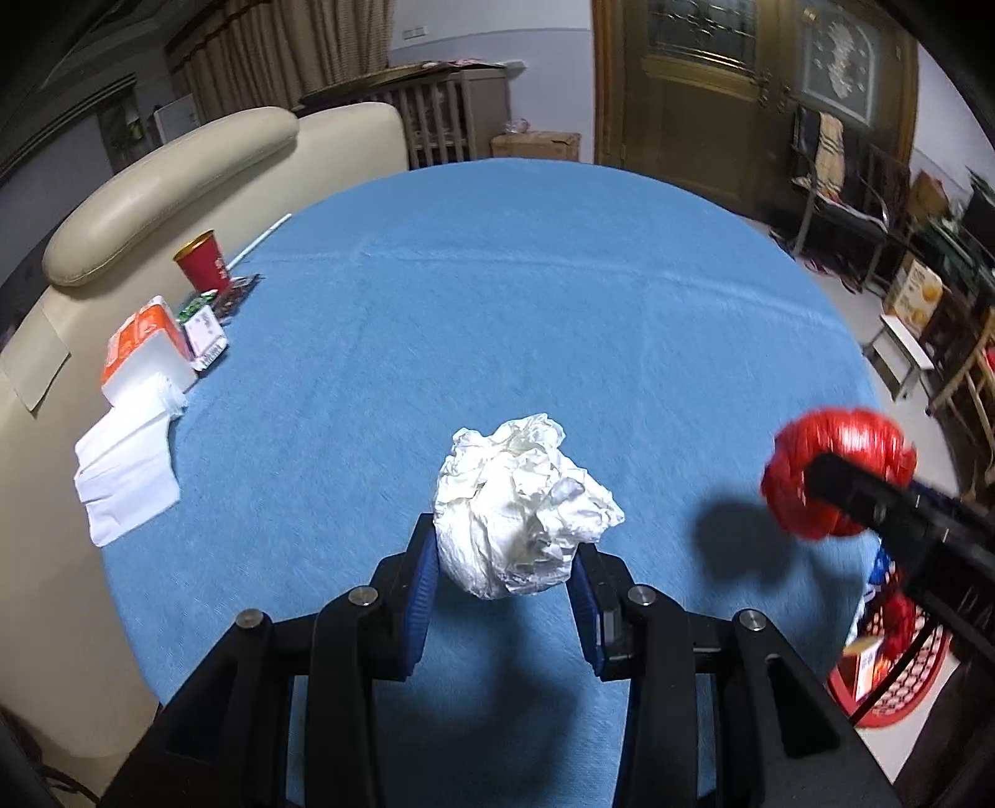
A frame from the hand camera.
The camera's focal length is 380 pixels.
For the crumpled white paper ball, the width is 5 centimetres.
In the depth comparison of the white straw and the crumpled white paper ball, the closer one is the crumpled white paper ball.
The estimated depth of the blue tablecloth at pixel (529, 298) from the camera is 30 centimetres.
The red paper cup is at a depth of 35 centimetres.
